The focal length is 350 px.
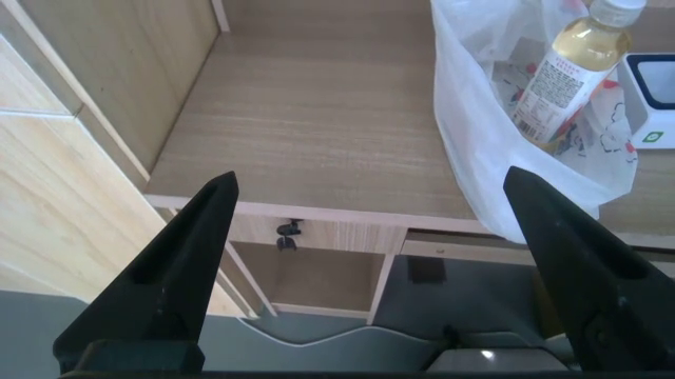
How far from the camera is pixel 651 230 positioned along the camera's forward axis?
39.1cm

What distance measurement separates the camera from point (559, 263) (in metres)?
0.101

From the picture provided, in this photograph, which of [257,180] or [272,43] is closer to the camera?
[257,180]

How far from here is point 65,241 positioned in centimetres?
59.8

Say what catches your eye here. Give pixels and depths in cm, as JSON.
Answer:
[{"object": "scanner", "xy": [654, 90], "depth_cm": 43.0}, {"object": "bag", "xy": [475, 125], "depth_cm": 34.3}, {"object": "yellow bottle", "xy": [570, 68], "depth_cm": 36.2}]

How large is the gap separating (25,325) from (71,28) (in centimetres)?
115.0

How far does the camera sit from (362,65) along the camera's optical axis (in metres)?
0.546

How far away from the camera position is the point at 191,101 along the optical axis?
497mm

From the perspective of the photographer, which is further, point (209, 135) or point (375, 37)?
point (375, 37)

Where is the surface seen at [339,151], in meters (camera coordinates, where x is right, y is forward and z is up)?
(0.002, 0.449, 0.056)

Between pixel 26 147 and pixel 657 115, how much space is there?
0.709 metres

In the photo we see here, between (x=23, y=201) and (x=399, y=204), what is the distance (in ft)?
1.663

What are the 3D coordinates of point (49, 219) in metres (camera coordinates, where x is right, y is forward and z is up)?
(-0.430, 0.525, -0.035)

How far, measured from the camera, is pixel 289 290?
954mm

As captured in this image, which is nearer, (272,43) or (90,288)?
(272,43)

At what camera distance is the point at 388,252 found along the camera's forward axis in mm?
526

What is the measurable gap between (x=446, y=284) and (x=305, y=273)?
44.2 cm

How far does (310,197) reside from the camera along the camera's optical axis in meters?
0.409
